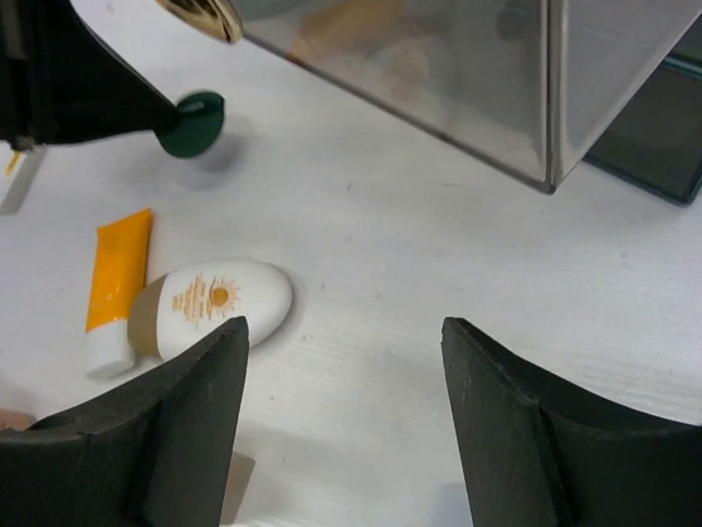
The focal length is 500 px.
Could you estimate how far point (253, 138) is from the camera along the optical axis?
0.35 meters

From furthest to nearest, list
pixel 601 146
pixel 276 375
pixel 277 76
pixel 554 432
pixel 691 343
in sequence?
pixel 277 76, pixel 276 375, pixel 601 146, pixel 691 343, pixel 554 432

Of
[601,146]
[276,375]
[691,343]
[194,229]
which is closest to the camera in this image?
[691,343]

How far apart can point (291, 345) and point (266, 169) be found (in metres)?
0.13

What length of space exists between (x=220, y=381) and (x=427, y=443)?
5.45 inches

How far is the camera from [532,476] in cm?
7.6

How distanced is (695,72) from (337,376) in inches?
7.80

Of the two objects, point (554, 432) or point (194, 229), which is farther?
point (194, 229)

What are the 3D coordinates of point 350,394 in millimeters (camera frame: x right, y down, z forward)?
(0, 66, 250)

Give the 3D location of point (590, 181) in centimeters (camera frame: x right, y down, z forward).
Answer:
(12.5, -4.3, 25.7)

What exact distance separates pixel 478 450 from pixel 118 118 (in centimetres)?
28.0

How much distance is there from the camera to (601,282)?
234mm

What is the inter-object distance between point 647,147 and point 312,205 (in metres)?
0.18

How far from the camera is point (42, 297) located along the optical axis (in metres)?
0.35

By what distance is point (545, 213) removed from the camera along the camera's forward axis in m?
0.26

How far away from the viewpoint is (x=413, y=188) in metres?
0.29

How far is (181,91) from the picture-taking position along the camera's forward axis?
40.1 cm

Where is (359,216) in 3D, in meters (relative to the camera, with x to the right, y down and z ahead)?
(0.005, -0.028, 0.293)

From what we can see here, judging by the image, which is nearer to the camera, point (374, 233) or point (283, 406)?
point (283, 406)

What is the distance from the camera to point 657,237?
234 millimetres

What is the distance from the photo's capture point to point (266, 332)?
268 millimetres

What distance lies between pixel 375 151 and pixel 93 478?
272 millimetres
